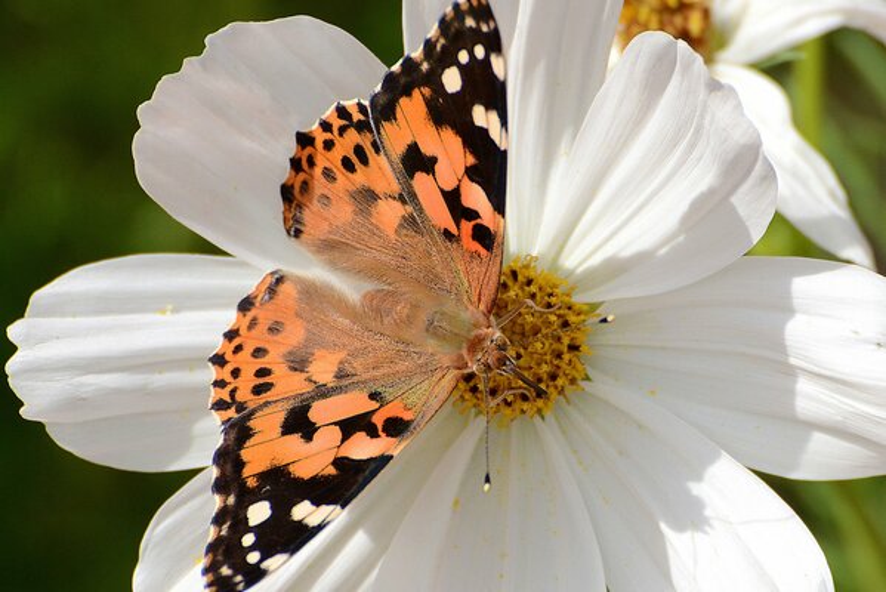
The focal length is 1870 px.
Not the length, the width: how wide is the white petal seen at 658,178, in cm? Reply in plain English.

Measured across, the white petal seen at 658,178 comes to 1.8 centimeters.

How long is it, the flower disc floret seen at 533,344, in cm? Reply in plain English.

Judging from the image, the flower disc floret seen at 533,344 is about 1.4 centimeters long.

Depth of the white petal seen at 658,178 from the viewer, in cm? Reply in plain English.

In this image, the depth of the white petal seen at 658,178 is roughly 16.7 centimeters.

